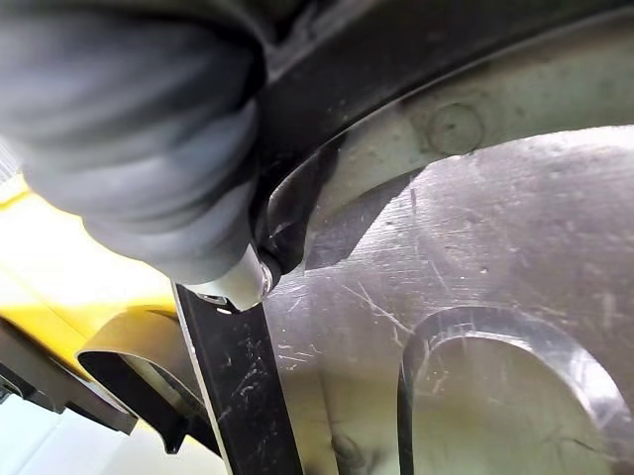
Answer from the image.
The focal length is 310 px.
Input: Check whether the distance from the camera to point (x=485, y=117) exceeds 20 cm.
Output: no
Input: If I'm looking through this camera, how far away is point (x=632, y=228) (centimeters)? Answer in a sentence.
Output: From the lens, point (x=632, y=228) is about 8.6 cm away.
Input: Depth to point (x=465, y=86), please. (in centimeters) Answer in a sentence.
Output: From the viewpoint of this photo, point (x=465, y=86) is 7.8 cm away.
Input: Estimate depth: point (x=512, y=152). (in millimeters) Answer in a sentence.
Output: From the viewpoint of this photo, point (x=512, y=152) is 87 mm away.
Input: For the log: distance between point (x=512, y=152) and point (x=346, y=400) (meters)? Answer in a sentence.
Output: The 3D distance between point (x=512, y=152) and point (x=346, y=400) comes to 0.147 m.
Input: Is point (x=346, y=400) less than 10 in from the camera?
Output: yes
